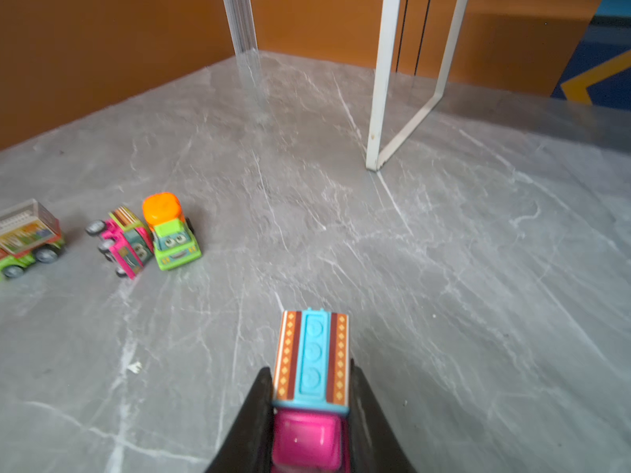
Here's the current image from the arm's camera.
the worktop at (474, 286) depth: 0.182 m.
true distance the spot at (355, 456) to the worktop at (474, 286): 0.147 m.
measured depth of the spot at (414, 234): 0.214 m.
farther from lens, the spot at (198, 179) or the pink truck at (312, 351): The spot at (198, 179).
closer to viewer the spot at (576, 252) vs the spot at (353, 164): The spot at (576, 252).
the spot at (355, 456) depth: 0.074 m.
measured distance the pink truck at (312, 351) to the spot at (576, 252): 0.219 m.
